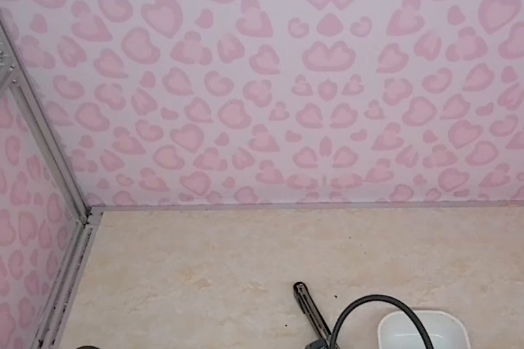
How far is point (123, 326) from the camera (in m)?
1.033
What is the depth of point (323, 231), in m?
1.196
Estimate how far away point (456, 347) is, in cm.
97.2
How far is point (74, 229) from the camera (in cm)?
125.8
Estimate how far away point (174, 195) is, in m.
1.251
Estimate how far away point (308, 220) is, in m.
1.209
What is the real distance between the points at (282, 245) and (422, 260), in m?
0.314
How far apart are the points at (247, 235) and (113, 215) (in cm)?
33.9
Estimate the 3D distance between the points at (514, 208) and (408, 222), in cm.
26.5
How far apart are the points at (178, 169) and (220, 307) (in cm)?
35.3
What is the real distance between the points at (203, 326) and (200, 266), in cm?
15.2
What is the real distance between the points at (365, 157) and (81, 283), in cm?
68.6
